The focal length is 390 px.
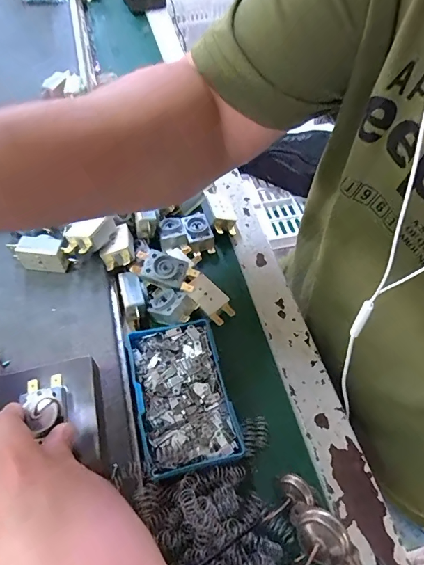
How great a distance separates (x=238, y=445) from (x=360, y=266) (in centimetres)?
16.7

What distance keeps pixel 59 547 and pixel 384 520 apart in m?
0.23

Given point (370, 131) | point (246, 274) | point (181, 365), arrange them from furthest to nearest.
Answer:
point (246, 274) → point (181, 365) → point (370, 131)

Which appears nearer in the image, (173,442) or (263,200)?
(173,442)

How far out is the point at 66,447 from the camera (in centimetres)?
22.4

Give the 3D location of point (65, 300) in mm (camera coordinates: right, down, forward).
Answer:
(-124, 16, 331)

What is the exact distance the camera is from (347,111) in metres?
0.28

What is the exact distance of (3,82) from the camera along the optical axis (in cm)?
52.6

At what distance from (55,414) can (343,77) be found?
0.29 meters

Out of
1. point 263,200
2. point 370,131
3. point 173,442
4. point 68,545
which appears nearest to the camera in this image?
point 68,545

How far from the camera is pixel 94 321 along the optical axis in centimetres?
32.5

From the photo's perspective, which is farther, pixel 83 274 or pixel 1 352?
pixel 83 274

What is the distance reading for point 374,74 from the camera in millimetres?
250

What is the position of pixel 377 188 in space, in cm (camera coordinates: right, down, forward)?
(11.6, -6.5, 27.1)

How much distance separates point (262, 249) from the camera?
0.41 metres

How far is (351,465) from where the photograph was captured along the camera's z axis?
29.2 centimetres

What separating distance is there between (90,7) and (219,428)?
0.79 m

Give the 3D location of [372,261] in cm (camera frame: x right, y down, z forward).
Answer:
(12.4, -1.6, 29.8)

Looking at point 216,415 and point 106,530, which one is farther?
point 216,415

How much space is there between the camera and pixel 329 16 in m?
0.23

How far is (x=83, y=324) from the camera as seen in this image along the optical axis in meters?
0.32

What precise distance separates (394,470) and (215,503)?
17.0 centimetres

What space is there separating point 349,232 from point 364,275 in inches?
1.42
